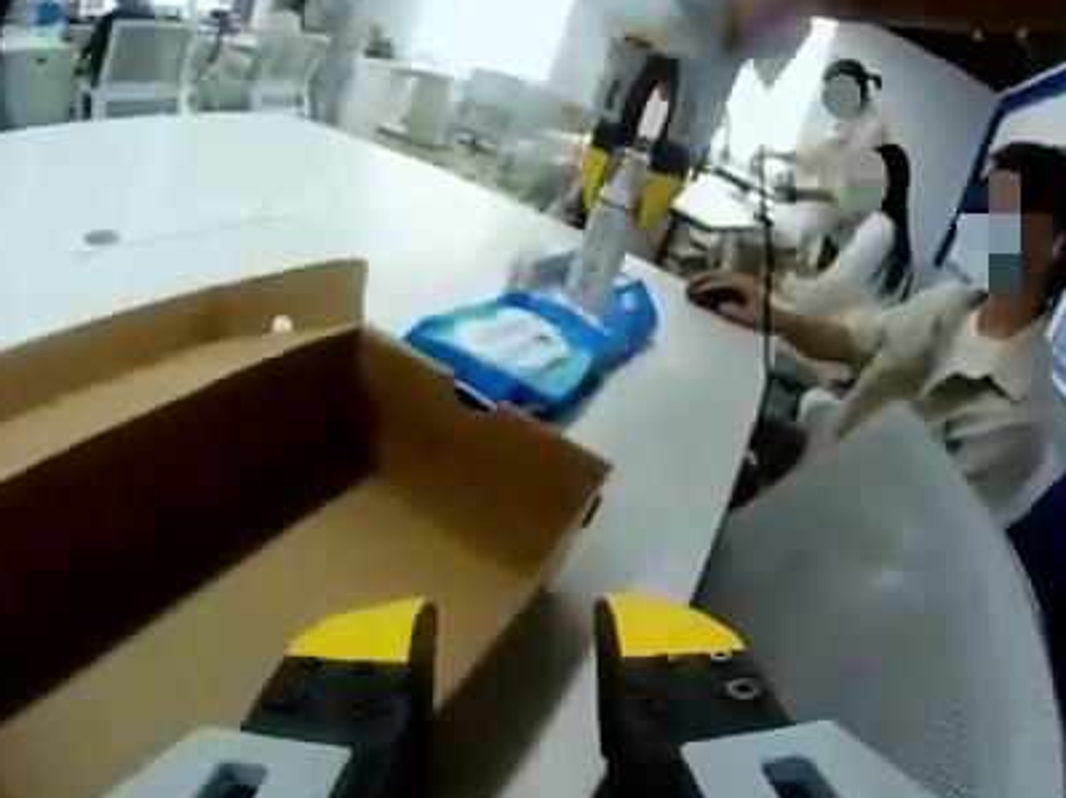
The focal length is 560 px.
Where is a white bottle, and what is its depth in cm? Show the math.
Location: (594, 270)
Edges: (580, 307), (640, 153)
Span in the image = √((640 − 580)² + (307 − 153)²) = 165 px
Actual span ≈ 11.9 cm
Depth = focal length × actual span ÷ span in the image = 560 × 11.9 ÷ 165 = 40.4 cm
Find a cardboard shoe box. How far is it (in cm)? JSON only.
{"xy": [73, 537], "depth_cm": 16.1}
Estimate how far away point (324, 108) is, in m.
3.27
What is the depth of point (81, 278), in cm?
38.2
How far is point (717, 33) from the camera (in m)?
0.28
